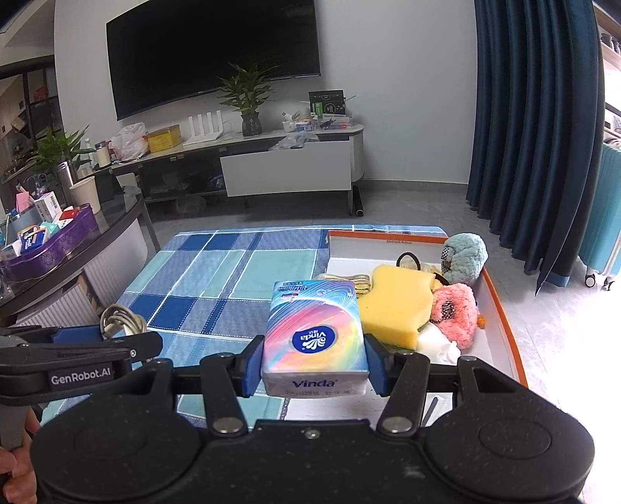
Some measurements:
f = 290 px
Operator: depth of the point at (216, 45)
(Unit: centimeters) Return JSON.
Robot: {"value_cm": 115.8}
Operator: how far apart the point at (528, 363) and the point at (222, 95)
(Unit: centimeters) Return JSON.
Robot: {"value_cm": 176.6}
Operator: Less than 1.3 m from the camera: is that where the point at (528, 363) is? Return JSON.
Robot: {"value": true}
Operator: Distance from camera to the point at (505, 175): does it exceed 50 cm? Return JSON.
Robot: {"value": true}
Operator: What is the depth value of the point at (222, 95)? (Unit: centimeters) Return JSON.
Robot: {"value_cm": 128.5}
